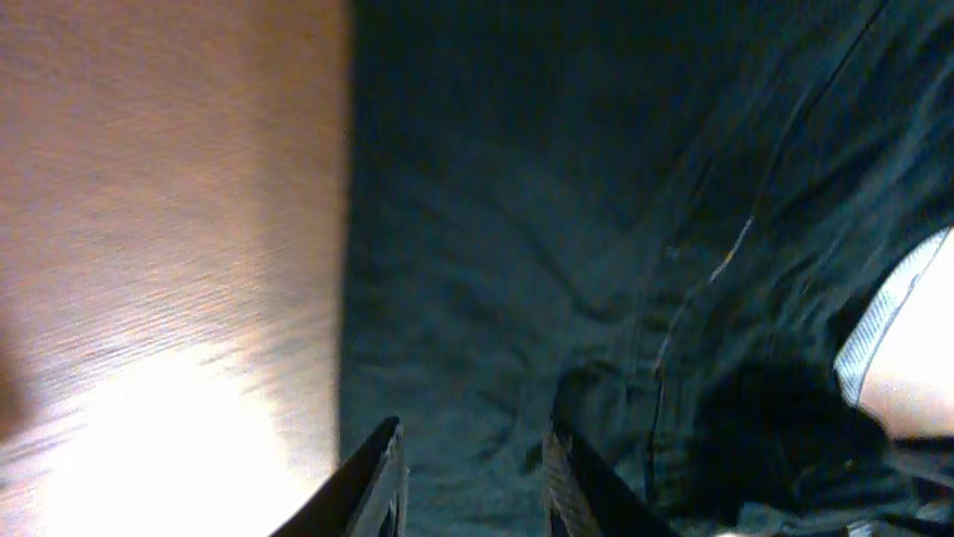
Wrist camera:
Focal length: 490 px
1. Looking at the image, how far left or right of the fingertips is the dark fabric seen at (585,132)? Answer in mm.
right: 39 mm
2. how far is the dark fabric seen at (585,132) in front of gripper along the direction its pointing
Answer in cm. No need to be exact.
11 cm
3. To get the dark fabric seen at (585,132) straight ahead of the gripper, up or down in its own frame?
up
